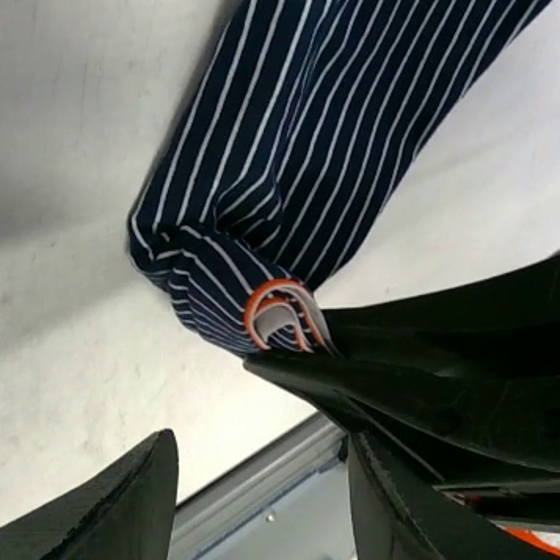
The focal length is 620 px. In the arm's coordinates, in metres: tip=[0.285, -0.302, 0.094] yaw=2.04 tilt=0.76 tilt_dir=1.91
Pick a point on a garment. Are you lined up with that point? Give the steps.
Garment: at (328, 82)
Going straight down, the gripper lands at: (87, 264)
Gap right in the picture ≈ 0.090 m
Gap up in the picture ≈ 0.024 m
Picture right, in the arm's axes = (cos(yaw), sin(yaw)) = (cos(2.04), sin(2.04)) = (-0.452, 0.892)
Picture up, in the arm's axes = (-sin(yaw), cos(yaw)) = (-0.892, -0.452)
Move = gap right × picture right + gap up × picture up = 0.090 × (-0.452, 0.892) + 0.024 × (-0.892, -0.452) = (-0.062, 0.069) m
New position = tip + move = (0.285, -0.302) + (-0.062, 0.069) = (0.223, -0.233) m
Length of the move = √((-0.062)² + 0.069²) = 0.093 m
Lined up (within 0.02 m)? 0.093 ≥ 0.02, so no
